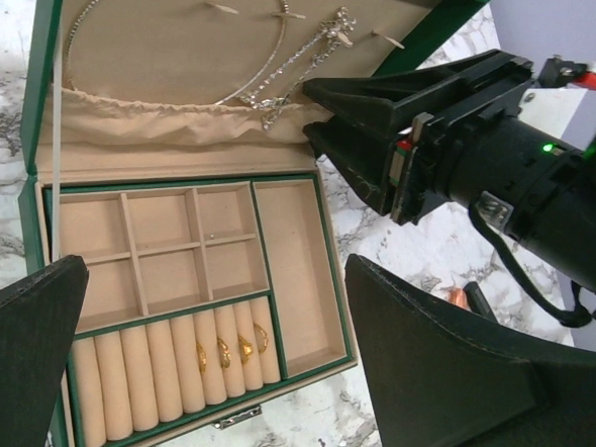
For the green jewelry box at (191,204), what's the left/right correction for the gripper?
A) left by 0.9 in
B) right by 0.9 in
A
In the approach direction, what's the distance between the fingertips and the green jewelry box at (191,204)?
A) 7.8 in
B) 4.9 in
C) 3.0 in
B
